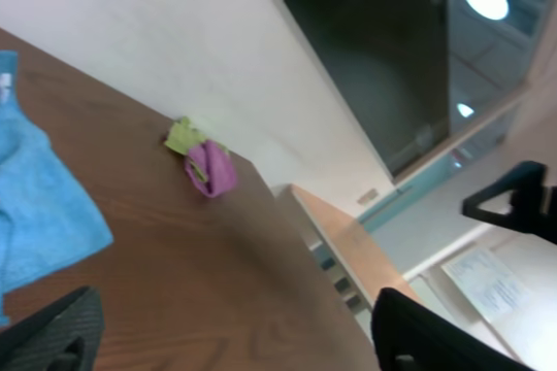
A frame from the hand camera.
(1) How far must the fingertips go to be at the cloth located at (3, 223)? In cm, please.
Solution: 26.2
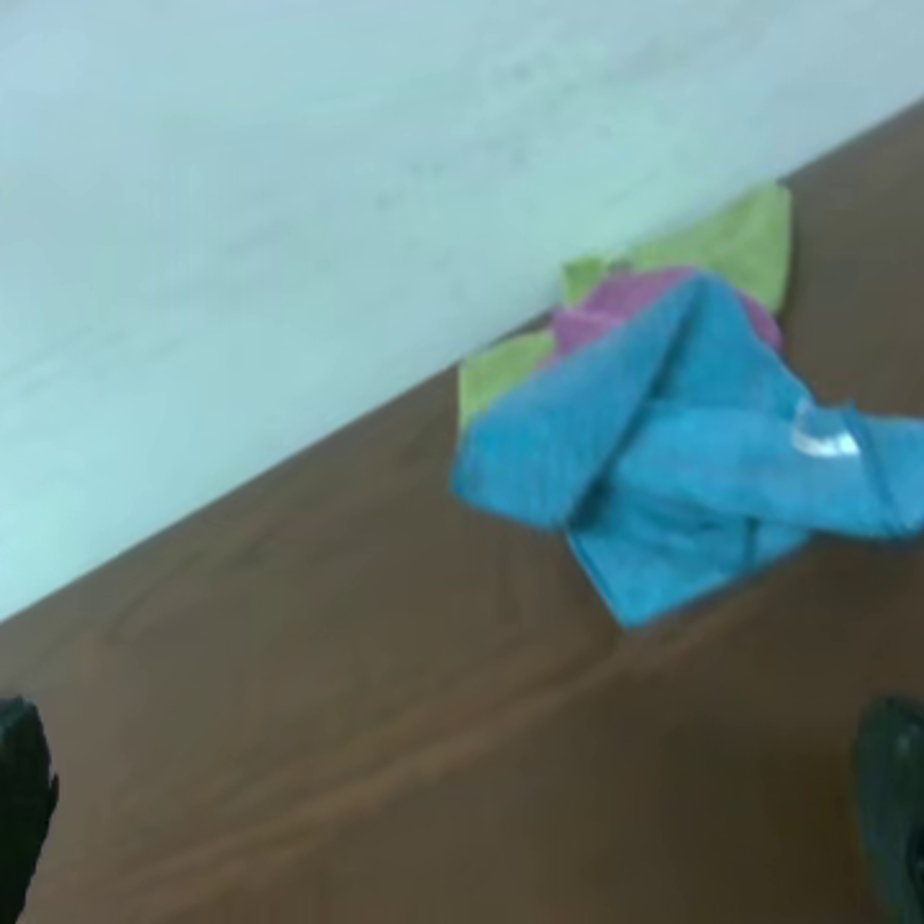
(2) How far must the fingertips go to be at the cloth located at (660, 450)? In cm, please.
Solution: 29.7
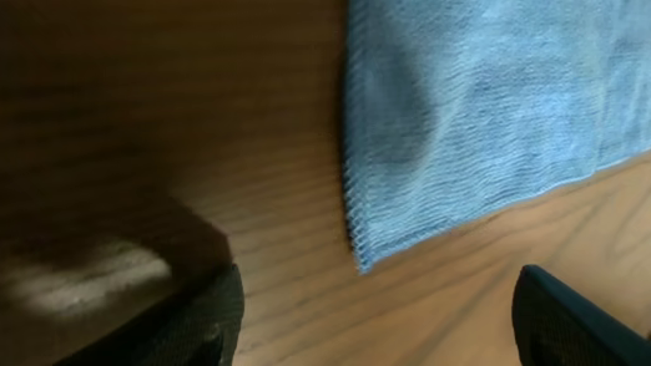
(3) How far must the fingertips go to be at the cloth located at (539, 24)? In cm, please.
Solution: 11.4
